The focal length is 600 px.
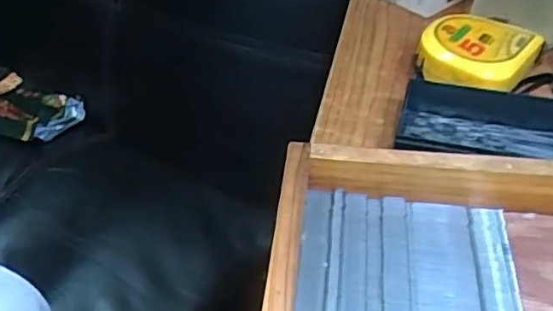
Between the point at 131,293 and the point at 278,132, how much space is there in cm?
34.2

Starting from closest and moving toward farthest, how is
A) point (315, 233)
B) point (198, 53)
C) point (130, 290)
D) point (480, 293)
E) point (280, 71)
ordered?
point (480, 293) → point (315, 233) → point (130, 290) → point (280, 71) → point (198, 53)

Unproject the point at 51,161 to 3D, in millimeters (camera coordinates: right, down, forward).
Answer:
(-344, 8, 894)

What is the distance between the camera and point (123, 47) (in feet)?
3.337

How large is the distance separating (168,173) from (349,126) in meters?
0.548

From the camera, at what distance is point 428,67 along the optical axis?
405mm

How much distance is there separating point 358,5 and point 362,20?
30 mm

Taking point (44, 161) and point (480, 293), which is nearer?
point (480, 293)

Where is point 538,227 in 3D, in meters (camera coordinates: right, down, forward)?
(0.137, 0.038, 0.325)

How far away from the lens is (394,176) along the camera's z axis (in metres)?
0.325

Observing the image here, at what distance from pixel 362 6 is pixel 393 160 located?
237 millimetres

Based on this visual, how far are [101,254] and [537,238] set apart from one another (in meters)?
0.580

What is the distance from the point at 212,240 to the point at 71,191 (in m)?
0.217

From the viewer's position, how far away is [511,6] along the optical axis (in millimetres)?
450

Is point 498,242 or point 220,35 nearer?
point 498,242

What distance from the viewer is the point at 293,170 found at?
31.1 cm

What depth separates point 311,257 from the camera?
30.4 cm

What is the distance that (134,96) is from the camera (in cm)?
105.5

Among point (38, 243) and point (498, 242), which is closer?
point (498, 242)

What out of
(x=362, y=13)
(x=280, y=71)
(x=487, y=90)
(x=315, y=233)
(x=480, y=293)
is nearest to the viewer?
(x=480, y=293)

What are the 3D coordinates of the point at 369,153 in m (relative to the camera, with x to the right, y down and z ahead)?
(0.049, -0.001, 0.325)

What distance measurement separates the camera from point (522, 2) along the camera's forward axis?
44.8 centimetres

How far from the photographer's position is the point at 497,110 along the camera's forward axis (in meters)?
0.386
